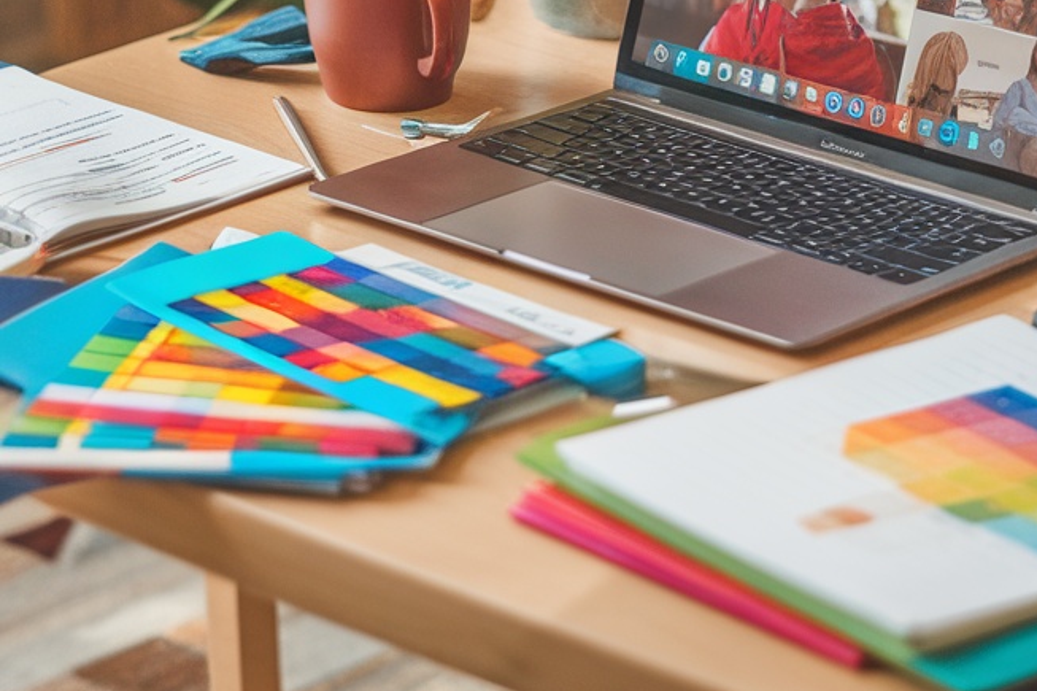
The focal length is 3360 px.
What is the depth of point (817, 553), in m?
1.26
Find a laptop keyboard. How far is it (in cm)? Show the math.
Location: (756, 193)
Edge pixels: (478, 138), (1036, 235)
Size in pixels = sqrt((1036 - 478)^2 + (235 - 138)^2) = 566 px
Real size ≈ 26.6 cm
Distance = focal length * real size / size in pixels = 3360 * 26.6 / 566 = 157.9 cm
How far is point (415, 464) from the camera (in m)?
1.34
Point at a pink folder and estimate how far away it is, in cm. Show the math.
Location: (674, 569)
Edge pixels: (523, 497), (866, 660)
Size in pixels = sqrt((866 - 523)^2 + (660 - 497)^2) = 380 px
Real size ≈ 14.5 cm
Distance = focal length * real size / size in pixels = 3360 * 14.5 / 380 = 128.2 cm
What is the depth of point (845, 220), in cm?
155.1
